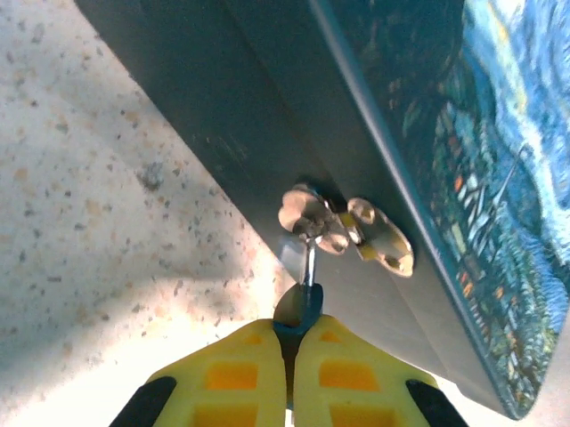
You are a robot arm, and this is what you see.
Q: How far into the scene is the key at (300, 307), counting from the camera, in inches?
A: 3.4 inches
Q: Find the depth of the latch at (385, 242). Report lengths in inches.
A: 2.8 inches
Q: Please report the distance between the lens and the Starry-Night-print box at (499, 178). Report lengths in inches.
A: 3.1 inches
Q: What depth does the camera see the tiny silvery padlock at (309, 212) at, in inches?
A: 3.1 inches
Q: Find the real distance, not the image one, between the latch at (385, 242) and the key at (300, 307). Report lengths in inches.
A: 1.1 inches
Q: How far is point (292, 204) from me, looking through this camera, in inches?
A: 3.1 inches
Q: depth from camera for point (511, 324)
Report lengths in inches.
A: 3.6 inches
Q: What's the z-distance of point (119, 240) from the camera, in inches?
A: 4.0 inches
